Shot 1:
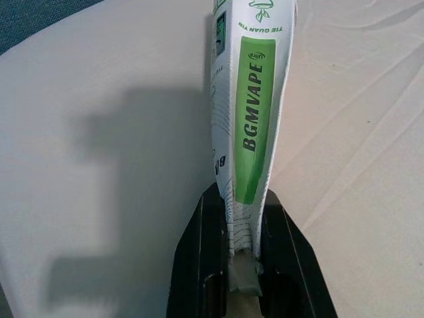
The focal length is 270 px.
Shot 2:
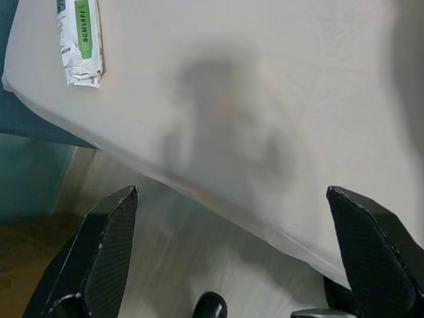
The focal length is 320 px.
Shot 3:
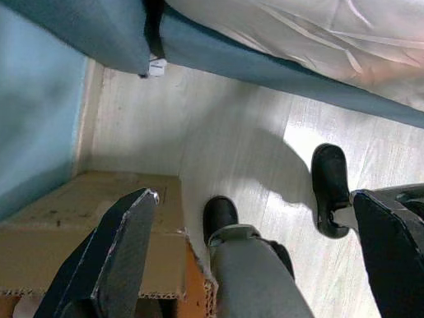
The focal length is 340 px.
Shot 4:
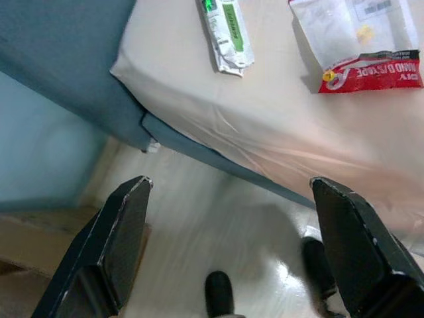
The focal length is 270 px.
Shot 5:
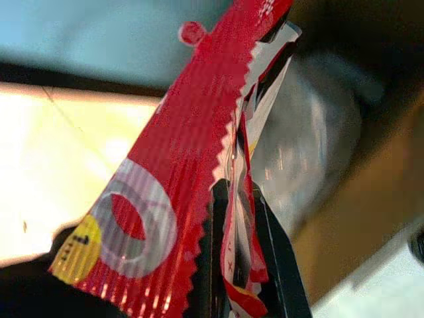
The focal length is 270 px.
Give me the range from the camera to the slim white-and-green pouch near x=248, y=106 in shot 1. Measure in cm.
10.6

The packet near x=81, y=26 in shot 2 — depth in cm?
33.6

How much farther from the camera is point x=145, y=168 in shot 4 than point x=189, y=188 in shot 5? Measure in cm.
66.2

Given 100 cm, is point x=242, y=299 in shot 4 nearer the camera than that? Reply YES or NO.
YES

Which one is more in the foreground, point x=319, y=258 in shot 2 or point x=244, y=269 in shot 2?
point x=319, y=258 in shot 2

